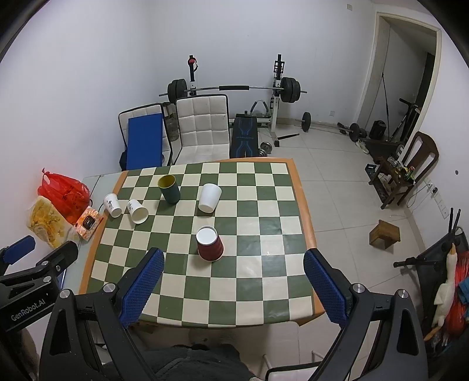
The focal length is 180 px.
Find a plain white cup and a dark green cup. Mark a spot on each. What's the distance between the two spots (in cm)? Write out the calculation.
Plain white cup: at (209, 197), depth ≈ 65.7 cm
Dark green cup: at (169, 188), depth ≈ 64.0 cm
Gap across the image ≈ 15.1 cm
Depth gap = 65.7 - 64.0 = 1.7 cm
Straight-line distance = √(gap across the image² + depth gap²) = √(15.1² + 1.7²) = 15.2 cm
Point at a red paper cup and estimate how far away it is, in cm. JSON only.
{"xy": [209, 244], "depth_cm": 49.5}
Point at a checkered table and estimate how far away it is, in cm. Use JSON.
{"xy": [264, 296], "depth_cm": 49.5}
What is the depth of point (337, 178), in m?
1.81
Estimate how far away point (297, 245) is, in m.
0.60
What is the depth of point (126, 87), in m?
1.06
